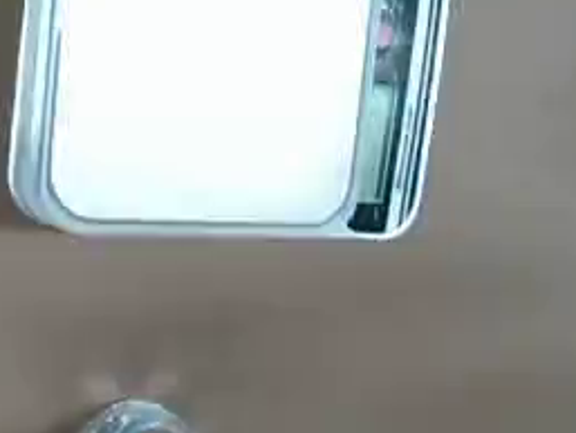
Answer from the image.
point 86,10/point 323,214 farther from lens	point 323,214
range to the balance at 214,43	34.0 cm
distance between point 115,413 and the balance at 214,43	16.4 cm
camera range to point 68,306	35.9 cm
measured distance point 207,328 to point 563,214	23.7 cm
